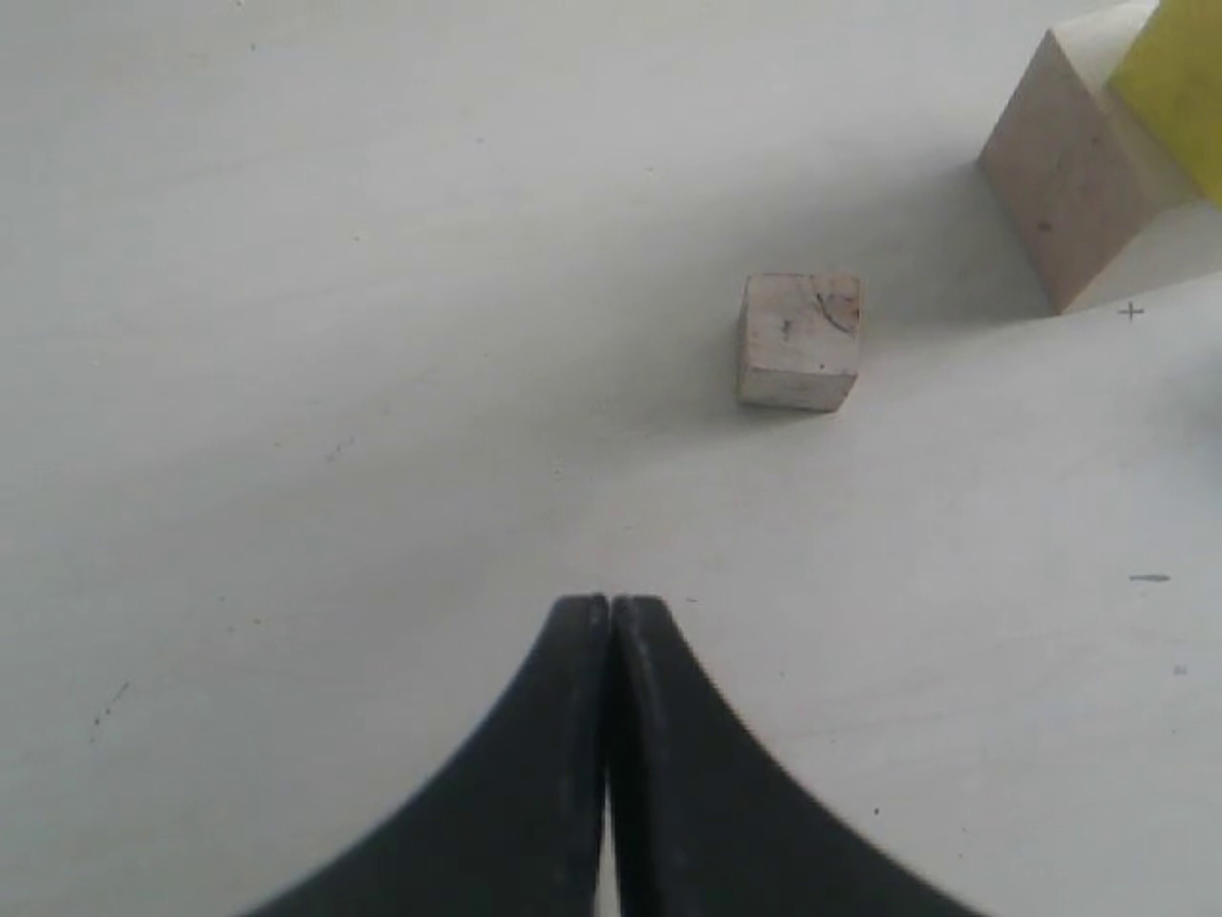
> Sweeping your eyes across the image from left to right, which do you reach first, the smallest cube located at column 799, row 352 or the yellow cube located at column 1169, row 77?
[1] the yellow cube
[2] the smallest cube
2
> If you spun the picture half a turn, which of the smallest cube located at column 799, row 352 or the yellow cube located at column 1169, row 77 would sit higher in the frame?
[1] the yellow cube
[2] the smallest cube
2
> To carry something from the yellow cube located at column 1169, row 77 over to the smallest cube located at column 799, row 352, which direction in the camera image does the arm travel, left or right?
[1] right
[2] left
2
